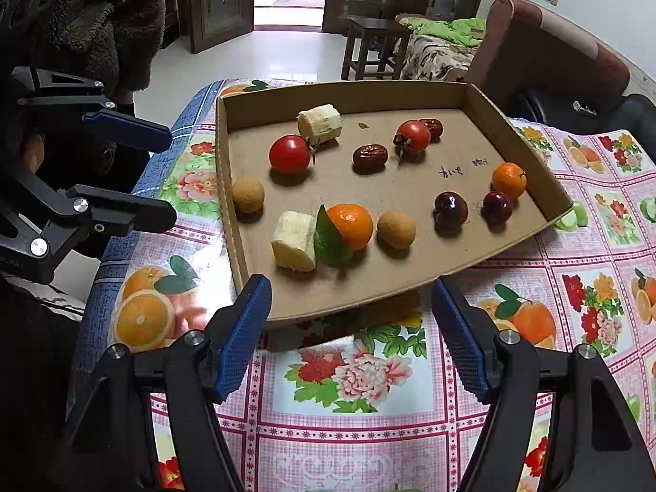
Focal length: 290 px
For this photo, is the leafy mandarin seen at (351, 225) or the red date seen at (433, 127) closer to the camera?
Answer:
The leafy mandarin
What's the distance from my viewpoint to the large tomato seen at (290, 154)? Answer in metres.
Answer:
0.22 metres
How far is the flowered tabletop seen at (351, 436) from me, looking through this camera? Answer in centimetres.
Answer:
13 centimetres
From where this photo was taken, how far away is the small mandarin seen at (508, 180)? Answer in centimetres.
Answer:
24 centimetres
